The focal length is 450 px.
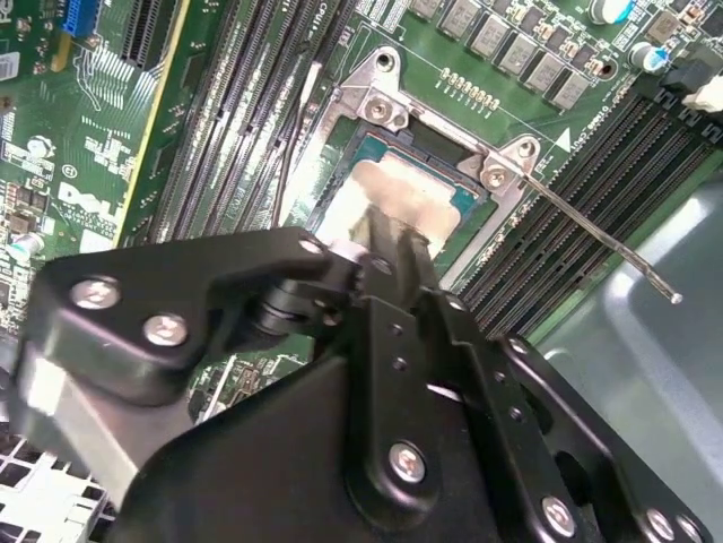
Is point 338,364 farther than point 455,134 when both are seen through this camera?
No

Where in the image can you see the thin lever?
(584, 222)

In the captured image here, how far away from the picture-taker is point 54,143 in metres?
0.158

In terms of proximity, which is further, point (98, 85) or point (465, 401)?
point (98, 85)

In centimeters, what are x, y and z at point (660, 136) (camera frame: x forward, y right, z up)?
(15.0, 10.2, 4.5)

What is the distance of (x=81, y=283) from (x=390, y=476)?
0.054 meters

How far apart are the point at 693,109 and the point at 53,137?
21.1 centimetres

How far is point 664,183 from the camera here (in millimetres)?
155

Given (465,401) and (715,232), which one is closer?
(465,401)

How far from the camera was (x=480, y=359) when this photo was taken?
98mm

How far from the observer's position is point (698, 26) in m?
0.133

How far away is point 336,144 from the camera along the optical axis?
0.155m

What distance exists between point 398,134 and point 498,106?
0.034m

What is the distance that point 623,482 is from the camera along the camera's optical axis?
0.084m

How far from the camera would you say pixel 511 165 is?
152 millimetres

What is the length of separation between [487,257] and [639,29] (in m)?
0.088

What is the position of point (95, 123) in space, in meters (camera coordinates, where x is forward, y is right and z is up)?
(0.154, -0.092, 0.051)

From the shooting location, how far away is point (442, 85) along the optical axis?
14.4 centimetres
